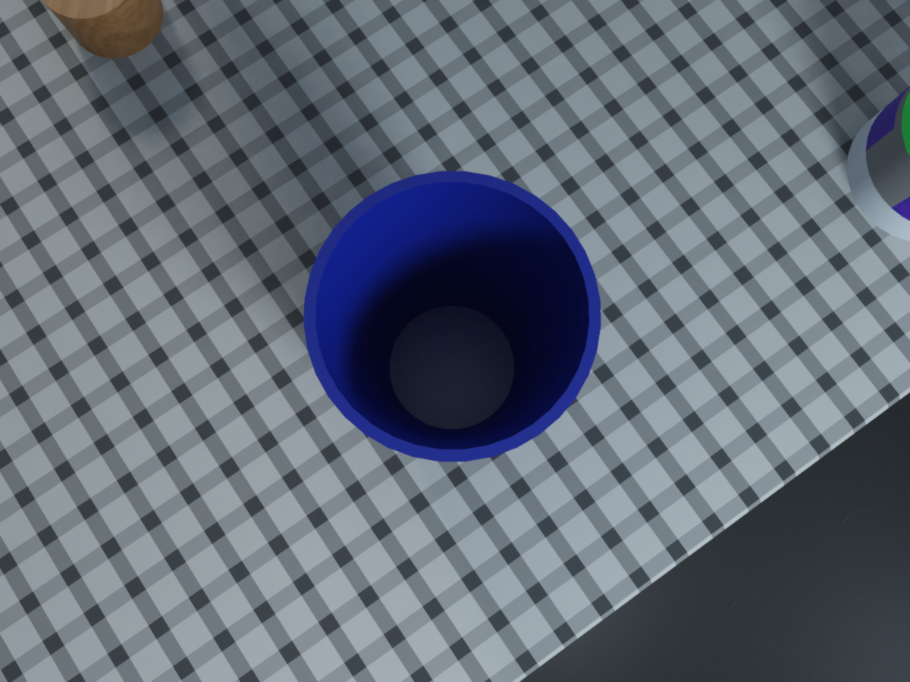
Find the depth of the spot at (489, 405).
29.8 cm.
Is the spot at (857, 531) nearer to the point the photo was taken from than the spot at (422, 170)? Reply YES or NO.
NO
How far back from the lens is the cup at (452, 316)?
30.4 cm from the camera.
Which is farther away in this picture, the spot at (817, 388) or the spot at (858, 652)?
The spot at (858, 652).
